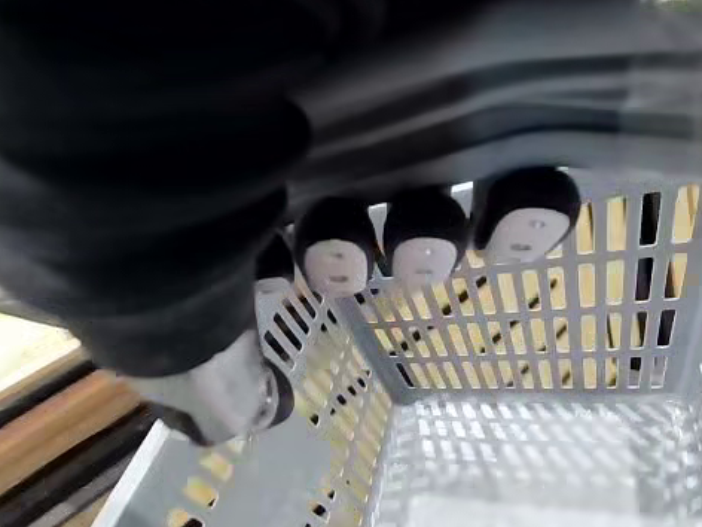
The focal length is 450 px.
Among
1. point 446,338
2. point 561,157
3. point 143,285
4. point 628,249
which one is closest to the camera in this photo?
point 143,285

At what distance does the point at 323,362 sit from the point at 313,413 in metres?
0.037

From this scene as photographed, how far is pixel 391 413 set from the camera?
389 mm

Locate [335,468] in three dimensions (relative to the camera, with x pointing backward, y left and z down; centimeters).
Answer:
(-31.0, 1.1, 14.5)

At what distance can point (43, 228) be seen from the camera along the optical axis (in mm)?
58

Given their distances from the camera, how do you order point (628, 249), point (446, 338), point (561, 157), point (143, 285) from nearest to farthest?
point (143, 285), point (561, 157), point (628, 249), point (446, 338)

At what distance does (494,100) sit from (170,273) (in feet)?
0.204

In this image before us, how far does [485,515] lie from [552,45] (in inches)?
12.90

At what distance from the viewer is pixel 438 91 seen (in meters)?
0.081

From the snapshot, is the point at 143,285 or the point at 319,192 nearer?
the point at 143,285

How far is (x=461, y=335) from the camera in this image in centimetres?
33.6

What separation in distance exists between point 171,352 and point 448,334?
29.3cm

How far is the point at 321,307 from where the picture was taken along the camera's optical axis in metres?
0.326

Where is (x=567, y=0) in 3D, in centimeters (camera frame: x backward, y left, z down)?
(-6.8, -3.1, -3.8)

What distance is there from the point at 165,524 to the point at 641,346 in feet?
1.007

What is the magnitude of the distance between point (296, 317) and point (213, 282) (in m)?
0.240

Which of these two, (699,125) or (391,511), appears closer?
(699,125)

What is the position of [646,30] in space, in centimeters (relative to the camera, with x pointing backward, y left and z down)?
(-6.8, -4.3, -3.4)

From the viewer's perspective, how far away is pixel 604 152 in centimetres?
8.2

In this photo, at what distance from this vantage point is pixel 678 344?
293 millimetres

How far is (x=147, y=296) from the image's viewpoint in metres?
0.061

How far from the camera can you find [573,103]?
0.259 feet

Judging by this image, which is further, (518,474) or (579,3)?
(518,474)
